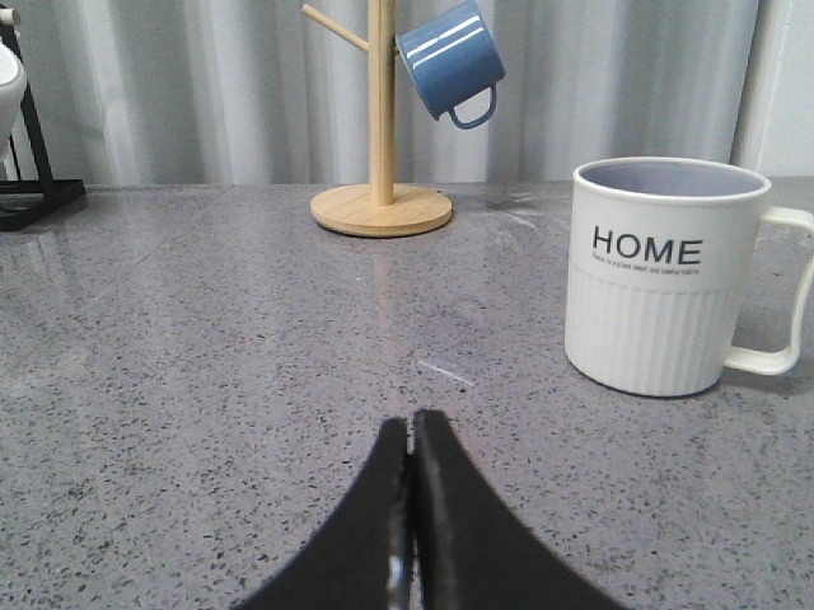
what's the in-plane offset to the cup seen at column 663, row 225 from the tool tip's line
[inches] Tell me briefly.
Just 4.1 in to the right and 0.2 in up.

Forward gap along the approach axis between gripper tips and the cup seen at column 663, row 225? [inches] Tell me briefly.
About 6.1 in along the axis.

